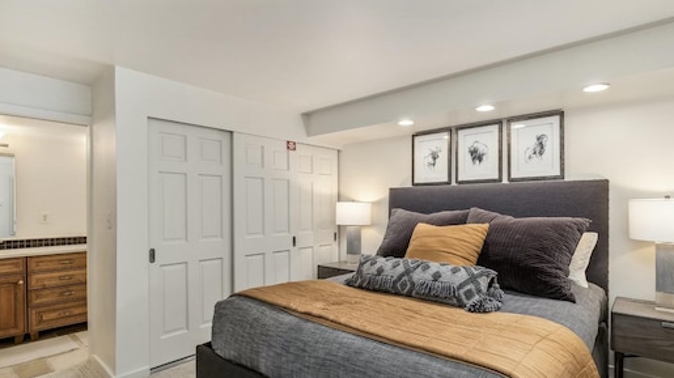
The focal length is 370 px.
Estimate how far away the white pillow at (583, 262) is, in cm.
260.7
